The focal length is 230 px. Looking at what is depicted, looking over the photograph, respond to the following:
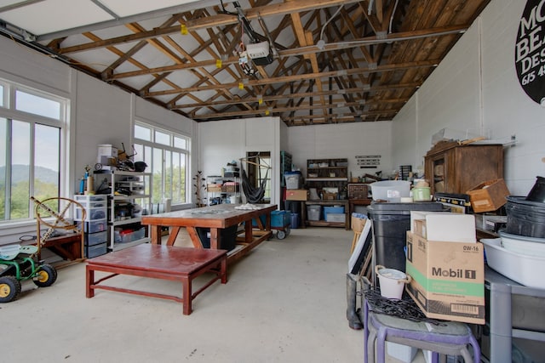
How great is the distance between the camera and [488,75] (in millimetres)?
2873

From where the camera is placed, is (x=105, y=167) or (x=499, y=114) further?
(x=105, y=167)

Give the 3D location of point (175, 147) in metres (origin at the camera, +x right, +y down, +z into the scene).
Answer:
(-3.09, -1.09, 7.50)

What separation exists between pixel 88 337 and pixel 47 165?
356 cm

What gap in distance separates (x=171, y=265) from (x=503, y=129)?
3.96 metres

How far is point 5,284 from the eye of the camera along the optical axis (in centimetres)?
256

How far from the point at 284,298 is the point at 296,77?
4.46 m

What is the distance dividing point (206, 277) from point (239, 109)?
6733 millimetres

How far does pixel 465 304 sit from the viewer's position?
122 centimetres

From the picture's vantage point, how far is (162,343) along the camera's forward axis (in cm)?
191

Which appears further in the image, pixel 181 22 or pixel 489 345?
pixel 181 22

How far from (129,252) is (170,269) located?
102cm

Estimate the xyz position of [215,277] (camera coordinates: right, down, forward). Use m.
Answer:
(-0.76, 1.29, 3.14)

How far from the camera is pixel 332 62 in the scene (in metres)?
6.47

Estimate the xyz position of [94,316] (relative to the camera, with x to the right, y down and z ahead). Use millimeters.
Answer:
(-1749, 1328, 2303)

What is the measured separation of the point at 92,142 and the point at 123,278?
303cm

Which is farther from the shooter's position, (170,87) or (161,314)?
(170,87)

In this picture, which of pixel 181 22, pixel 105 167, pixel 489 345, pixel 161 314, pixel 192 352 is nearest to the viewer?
pixel 489 345

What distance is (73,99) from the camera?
4371 mm

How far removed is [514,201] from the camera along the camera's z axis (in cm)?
142

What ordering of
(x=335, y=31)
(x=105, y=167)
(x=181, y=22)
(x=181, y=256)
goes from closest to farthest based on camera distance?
(x=181, y=256)
(x=181, y=22)
(x=105, y=167)
(x=335, y=31)

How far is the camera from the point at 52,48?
390 centimetres

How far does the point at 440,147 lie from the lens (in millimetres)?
3045
